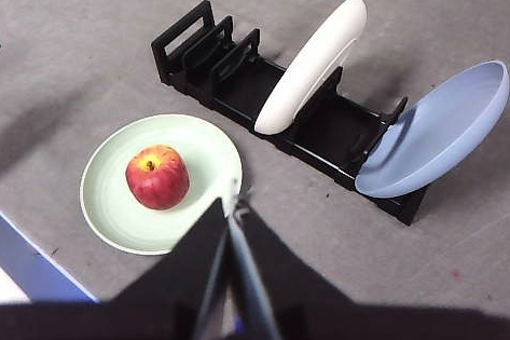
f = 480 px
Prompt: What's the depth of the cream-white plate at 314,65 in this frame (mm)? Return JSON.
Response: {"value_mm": 496}

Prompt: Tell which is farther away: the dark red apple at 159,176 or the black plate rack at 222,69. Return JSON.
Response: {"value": "black plate rack"}

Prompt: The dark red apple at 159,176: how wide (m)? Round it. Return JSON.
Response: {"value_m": 0.07}

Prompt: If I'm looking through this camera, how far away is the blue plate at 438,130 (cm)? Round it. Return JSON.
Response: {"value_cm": 55}

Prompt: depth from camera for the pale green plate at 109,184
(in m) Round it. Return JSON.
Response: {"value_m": 0.61}

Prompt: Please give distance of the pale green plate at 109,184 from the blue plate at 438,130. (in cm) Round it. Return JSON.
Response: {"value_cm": 40}

